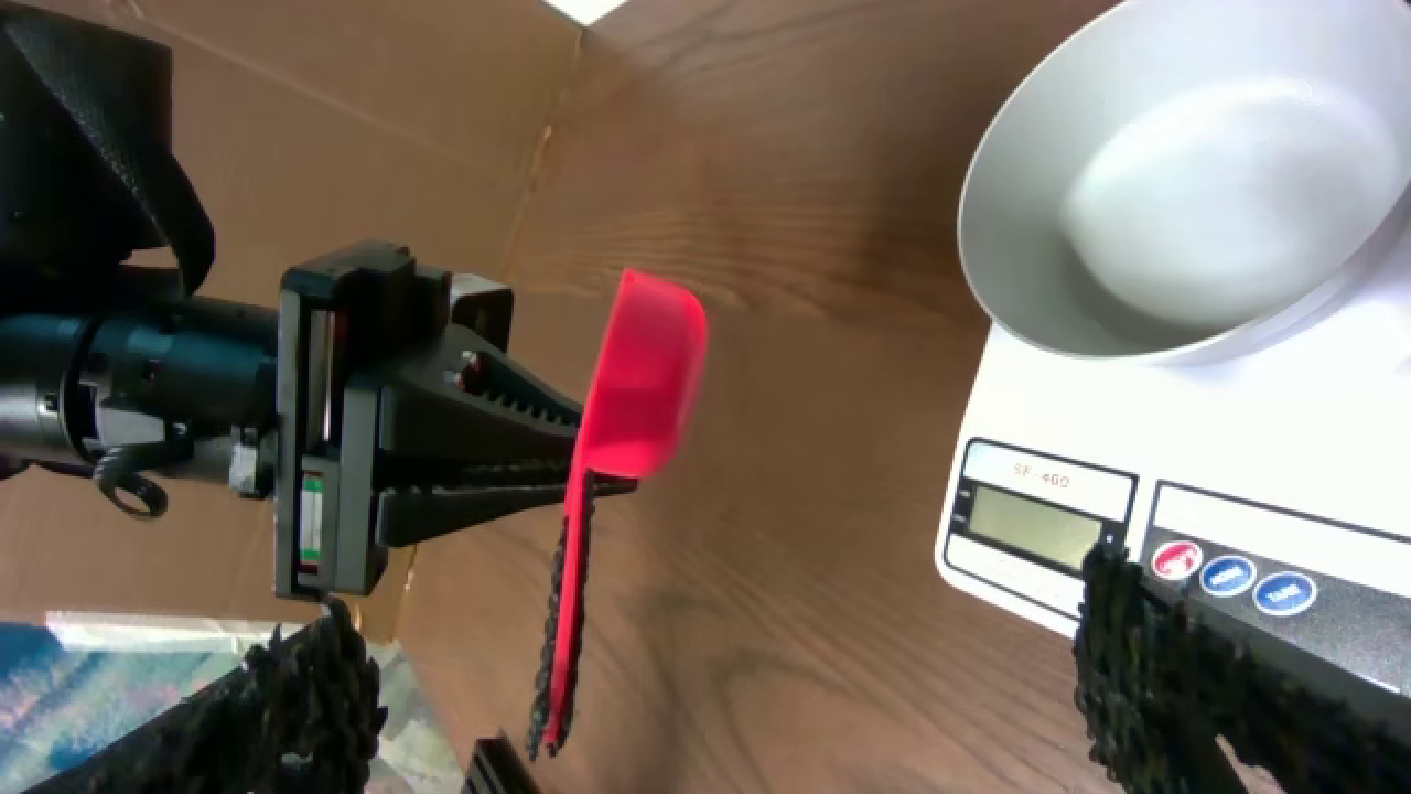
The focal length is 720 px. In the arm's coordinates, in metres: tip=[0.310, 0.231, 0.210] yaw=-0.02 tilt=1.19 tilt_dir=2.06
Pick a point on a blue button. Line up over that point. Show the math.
Blue button: pixel (1286, 594)
Where the gripper would land: (1257, 737)
Error right in the image ≈ 0.025 m
Error up in the image ≈ 0.036 m
Image right, in the arm's axes = (cos(yaw), sin(yaw)) = (cos(-0.02), sin(-0.02)) = (1.000, -0.020)
Image up, in the arm's axes = (-sin(yaw), cos(yaw)) = (0.020, 1.000)
Move = error right × image right + error up × image up = 0.025 × (1.000, -0.020) + 0.036 × (0.020, 1.000) = (0.026, 0.035) m
New position = tip + move = (0.310, 0.231) + (0.026, 0.035) = (0.336, 0.266) m
Distance to move = √(0.026² + 0.035²) = 0.044 m
Lined up before the move (within 0.02 m)? 0.044 ≥ 0.02, so no
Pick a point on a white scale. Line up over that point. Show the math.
White scale: pixel (1226, 464)
Where the gripper would land: (1257, 737)
Error right in the image ≈ 0.025 m (measured in the arm's xy plane; from this camera angle, the point appears left of the landing spot)
Error up in the image ≈ 0.075 m
Image right, in the arm's axes = (cos(yaw), sin(yaw)) = (cos(-0.02), sin(-0.02)) = (1.000, -0.020)
Image up, in the arm's axes = (-sin(yaw), cos(yaw)) = (0.020, 1.000)
Move = error right × image right + error up × image up = 0.025 × (1.000, -0.020) + 0.075 × (0.020, 1.000) = (0.027, 0.074) m
New position = tip + move = (0.310, 0.231) + (0.027, 0.074) = (0.337, 0.305) m
Distance to move = √(0.027² + 0.074²) = 0.079 m
Lined up before the move (within 0.02 m)? 0.079 ≥ 0.02, so no
